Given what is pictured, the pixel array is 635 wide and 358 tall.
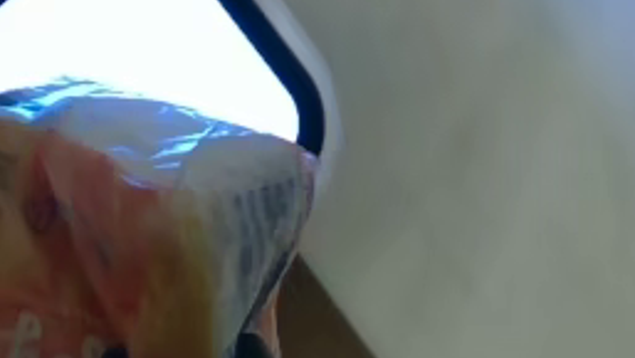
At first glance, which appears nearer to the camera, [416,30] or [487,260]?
[416,30]

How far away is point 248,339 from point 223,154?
0.069ft

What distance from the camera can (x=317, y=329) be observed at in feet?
0.97

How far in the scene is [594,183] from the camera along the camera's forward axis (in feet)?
0.74

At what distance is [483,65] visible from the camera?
0.702 ft

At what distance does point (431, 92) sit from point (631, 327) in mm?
91

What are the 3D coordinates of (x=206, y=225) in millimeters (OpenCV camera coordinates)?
(-11, 5, 80)

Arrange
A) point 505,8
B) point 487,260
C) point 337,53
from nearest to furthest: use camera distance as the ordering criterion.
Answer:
1. point 505,8
2. point 337,53
3. point 487,260

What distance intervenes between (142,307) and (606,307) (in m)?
0.20

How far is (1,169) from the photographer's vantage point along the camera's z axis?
0.10 metres

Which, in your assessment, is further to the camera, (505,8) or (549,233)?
(549,233)

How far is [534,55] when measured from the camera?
8.14 inches

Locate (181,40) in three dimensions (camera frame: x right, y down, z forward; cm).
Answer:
(-2.7, -2.8, 15.7)

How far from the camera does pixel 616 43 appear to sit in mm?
197

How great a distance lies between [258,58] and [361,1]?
0.187 ft

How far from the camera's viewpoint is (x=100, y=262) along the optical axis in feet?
0.28

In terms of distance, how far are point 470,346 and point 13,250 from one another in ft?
0.70

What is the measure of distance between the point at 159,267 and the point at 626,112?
0.16 metres

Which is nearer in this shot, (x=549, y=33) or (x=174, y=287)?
(x=174, y=287)

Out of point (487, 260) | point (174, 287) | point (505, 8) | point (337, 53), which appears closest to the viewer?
point (174, 287)

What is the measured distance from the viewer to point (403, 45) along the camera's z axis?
21.9 centimetres

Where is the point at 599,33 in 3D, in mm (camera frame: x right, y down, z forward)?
(63, -34, 197)

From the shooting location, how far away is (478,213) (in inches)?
9.73
